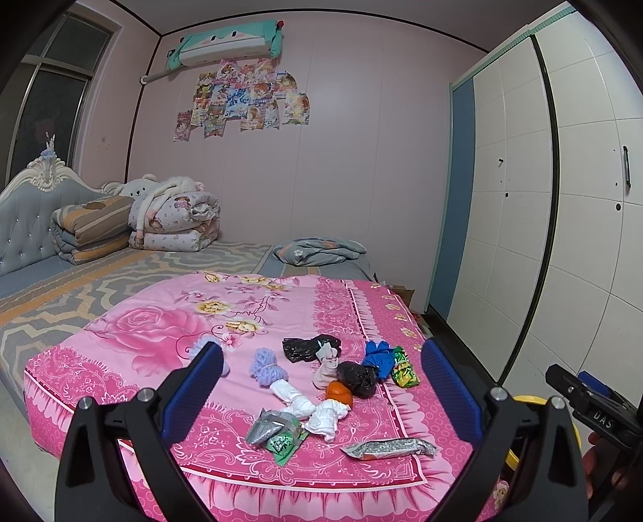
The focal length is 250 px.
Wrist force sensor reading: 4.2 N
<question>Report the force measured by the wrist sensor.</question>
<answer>The wrist sensor measures a force of 4.2 N.</answer>
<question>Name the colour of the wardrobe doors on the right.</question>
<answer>The wardrobe doors are mostly white.</answer>
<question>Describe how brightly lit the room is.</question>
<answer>The room is brightly and fairly evenly lit.</answer>
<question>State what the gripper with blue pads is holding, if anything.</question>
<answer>The gripper is open and isn't holding anything.</answer>
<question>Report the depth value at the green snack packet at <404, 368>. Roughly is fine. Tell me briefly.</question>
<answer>Close to 0.44 m.</answer>
